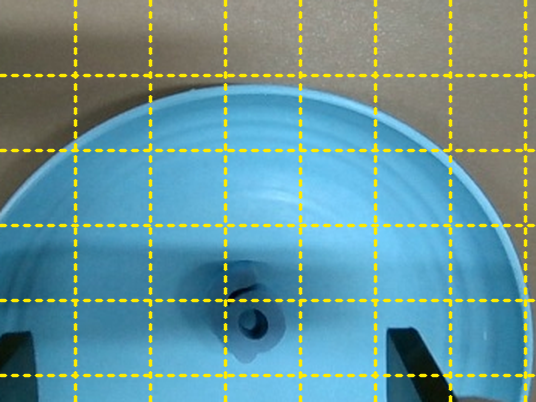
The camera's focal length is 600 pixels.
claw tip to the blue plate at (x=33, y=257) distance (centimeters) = 7
